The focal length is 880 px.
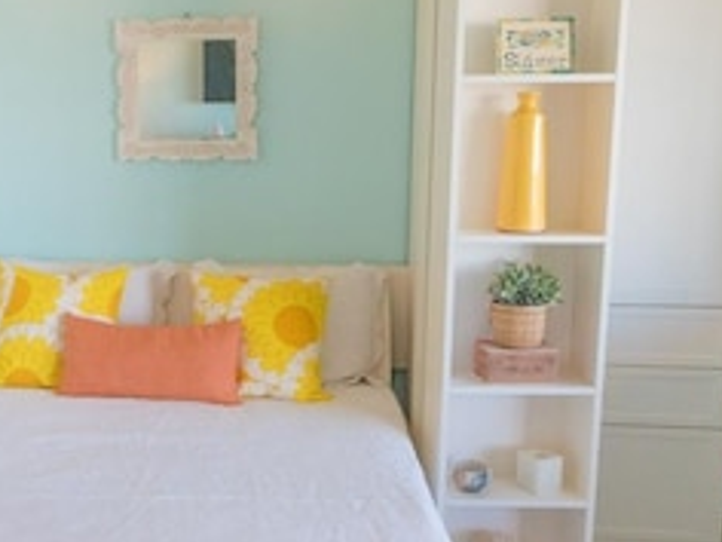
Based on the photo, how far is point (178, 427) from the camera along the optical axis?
7.85ft

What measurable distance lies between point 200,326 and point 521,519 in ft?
3.73

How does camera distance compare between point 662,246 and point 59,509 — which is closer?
point 59,509

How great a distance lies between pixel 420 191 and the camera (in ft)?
9.47

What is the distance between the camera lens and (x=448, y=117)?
2516mm

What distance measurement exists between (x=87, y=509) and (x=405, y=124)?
1775mm

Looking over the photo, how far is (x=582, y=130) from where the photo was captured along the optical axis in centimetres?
282

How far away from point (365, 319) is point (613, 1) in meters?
1.15

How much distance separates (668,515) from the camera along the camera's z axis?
3.14 meters

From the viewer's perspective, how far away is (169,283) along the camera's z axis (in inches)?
115

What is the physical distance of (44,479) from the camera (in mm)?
2003

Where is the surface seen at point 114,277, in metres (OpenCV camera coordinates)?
(-0.82, 0.02, 2.83)

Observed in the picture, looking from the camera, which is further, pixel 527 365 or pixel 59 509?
pixel 527 365

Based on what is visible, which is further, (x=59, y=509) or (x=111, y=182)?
(x=111, y=182)

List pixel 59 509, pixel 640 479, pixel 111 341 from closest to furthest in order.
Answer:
pixel 59 509 → pixel 111 341 → pixel 640 479

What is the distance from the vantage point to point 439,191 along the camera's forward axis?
261 centimetres

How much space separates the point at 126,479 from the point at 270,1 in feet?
5.65

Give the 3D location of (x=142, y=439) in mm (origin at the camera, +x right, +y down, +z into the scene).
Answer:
(-585, 449, 2287)

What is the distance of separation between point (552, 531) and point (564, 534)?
38 millimetres

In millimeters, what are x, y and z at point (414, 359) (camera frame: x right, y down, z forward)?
(143, 281, 2923)

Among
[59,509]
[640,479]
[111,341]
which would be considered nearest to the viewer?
[59,509]

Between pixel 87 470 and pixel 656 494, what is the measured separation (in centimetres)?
190

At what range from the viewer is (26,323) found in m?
2.68
